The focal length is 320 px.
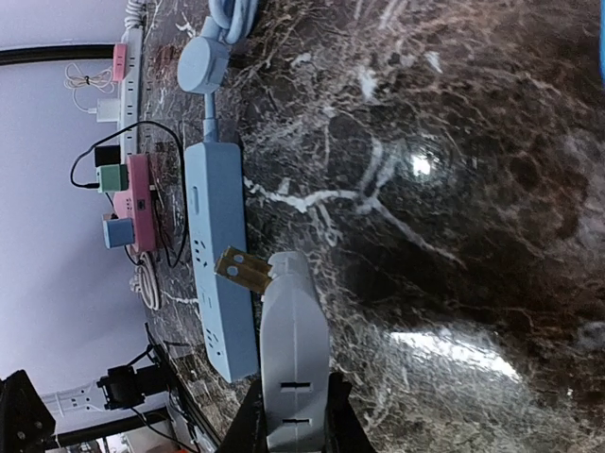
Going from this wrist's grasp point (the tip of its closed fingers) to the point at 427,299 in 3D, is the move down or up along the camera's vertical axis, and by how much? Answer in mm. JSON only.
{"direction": "up", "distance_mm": 25}

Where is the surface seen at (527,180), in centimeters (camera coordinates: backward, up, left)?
(-7.6, 1.3, -6.8)

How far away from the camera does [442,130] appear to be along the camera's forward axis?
97 mm

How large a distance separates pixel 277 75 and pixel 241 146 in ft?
0.192

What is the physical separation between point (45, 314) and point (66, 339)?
8.4 centimetres

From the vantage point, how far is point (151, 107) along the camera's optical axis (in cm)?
40.6

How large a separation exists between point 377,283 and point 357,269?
0.46 inches

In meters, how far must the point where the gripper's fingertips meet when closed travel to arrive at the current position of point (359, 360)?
0.060

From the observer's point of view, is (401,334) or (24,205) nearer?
(401,334)

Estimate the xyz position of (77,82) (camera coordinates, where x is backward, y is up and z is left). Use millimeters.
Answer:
(-433, 249, 371)

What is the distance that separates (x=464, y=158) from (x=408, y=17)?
0.185 ft

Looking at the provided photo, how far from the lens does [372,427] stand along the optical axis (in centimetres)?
14.1

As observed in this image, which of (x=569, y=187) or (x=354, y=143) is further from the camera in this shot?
(x=354, y=143)

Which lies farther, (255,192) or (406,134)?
(255,192)

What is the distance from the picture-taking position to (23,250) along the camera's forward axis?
0.586 meters

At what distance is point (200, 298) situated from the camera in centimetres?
23.4

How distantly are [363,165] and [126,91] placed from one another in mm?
500

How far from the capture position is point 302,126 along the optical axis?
15.5cm

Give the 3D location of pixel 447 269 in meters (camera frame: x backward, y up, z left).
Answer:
(-0.103, -0.015, -0.053)

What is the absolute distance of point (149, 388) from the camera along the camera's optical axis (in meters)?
0.564

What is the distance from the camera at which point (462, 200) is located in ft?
0.312

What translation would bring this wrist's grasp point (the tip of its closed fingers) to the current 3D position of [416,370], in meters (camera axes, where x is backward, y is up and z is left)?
(-0.024, -0.007, -0.050)

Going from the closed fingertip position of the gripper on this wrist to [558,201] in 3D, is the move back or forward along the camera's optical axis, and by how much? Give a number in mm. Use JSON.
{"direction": "back", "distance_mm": 24}

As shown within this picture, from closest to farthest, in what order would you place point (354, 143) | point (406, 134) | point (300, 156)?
point (406, 134) → point (354, 143) → point (300, 156)

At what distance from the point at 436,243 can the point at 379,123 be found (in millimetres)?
50

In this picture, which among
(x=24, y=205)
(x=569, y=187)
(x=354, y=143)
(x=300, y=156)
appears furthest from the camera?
(x=24, y=205)

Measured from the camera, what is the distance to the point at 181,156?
0.310m
